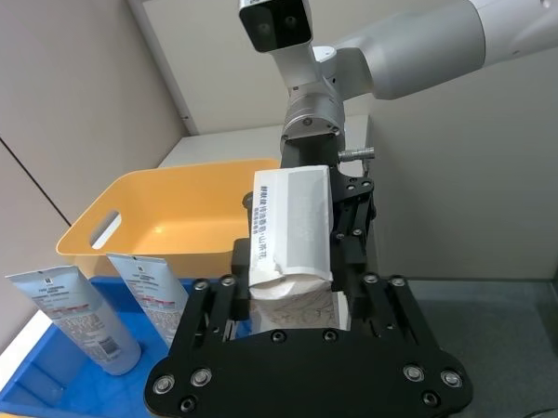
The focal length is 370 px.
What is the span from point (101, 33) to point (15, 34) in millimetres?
190

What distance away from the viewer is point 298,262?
151 millimetres

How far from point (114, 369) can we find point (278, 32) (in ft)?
1.319

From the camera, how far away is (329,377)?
0.338ft

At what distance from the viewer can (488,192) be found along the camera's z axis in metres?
0.915

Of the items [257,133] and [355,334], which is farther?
[257,133]

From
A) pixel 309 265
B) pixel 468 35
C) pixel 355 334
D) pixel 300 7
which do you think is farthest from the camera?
pixel 468 35

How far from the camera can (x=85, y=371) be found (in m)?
0.451

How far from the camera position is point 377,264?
1.135 meters

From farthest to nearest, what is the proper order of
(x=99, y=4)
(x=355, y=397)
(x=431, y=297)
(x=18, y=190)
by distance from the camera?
(x=431, y=297), (x=99, y=4), (x=18, y=190), (x=355, y=397)

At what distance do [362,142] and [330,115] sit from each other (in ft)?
1.545

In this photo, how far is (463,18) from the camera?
0.347 m

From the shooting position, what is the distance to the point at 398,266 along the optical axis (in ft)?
3.728

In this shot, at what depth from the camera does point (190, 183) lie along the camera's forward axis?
56.3 cm

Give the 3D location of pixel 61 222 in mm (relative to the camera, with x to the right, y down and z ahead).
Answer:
(-347, 22, 584)

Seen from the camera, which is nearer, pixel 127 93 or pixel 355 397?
pixel 355 397

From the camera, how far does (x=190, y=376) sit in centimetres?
10.6

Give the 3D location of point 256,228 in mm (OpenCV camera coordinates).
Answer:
(-10, 8, 160)

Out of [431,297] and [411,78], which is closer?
[411,78]

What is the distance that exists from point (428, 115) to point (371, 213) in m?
0.684

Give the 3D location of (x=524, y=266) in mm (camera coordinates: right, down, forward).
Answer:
(722, 168, 1052)

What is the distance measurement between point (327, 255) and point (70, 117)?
2.021 ft

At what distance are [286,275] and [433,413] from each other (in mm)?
73
